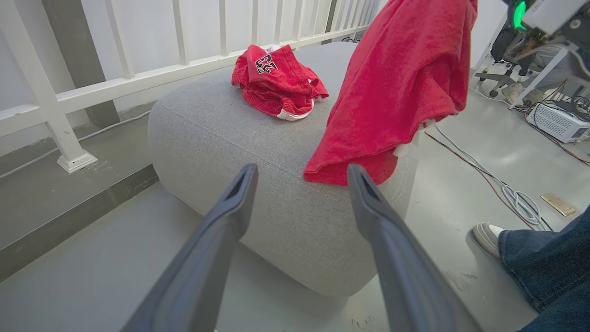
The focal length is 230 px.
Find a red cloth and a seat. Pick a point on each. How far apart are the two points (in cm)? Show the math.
Red cloth: at (281, 85), depth ≈ 37.4 cm
Seat: at (212, 135), depth ≈ 39.6 cm
Offset in the image plane ≈ 14.7 cm
Depth offset = 39.6 − 37.4 = 2.2 cm
Distance = √(offset in the image plane² + depth offset²) = √(14.7² + 2.2²) = 14.9 cm
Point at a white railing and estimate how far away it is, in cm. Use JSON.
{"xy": [68, 99], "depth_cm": 51.7}
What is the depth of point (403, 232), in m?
0.069
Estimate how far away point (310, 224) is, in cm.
34.2
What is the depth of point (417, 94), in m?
0.208
